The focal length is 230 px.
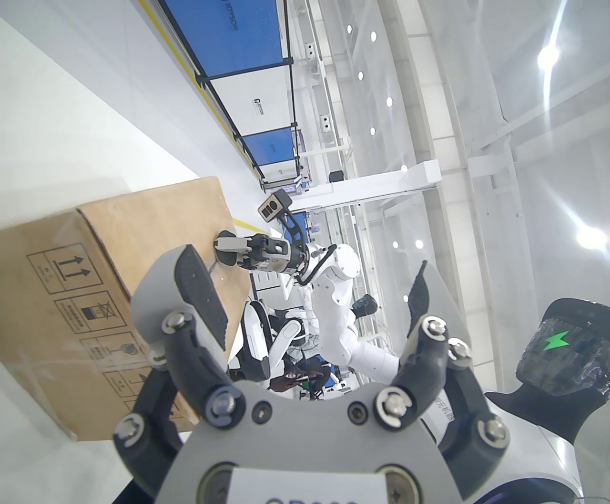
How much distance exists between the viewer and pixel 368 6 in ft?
17.66

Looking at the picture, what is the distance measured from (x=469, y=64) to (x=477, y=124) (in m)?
1.31

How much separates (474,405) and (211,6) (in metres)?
2.98

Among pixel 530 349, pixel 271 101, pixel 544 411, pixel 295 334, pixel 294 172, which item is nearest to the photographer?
pixel 544 411

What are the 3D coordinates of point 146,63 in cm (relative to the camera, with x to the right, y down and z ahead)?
(-124.4, -141.6, 159.0)

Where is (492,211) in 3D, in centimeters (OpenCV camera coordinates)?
(466.2, -104.8, 570.2)

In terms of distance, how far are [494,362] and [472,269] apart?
103.53 inches

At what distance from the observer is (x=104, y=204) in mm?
161

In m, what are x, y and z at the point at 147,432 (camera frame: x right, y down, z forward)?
(-0.049, 0.054, 0.064)

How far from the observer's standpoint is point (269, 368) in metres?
2.06

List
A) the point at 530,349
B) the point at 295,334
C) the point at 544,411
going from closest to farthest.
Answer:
the point at 544,411 → the point at 530,349 → the point at 295,334

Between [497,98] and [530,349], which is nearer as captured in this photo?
[530,349]

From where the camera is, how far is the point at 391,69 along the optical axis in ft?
18.91

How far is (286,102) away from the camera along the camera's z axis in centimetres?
336.1

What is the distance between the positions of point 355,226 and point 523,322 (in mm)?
4836

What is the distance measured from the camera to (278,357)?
211.9cm

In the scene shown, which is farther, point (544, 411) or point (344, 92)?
point (344, 92)

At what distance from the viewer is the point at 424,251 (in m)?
6.64

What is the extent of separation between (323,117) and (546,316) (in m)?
7.19

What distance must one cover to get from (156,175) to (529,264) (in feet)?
21.74

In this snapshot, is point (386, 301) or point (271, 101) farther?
point (386, 301)

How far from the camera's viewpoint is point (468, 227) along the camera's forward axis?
5.99m

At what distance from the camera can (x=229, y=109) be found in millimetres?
3252
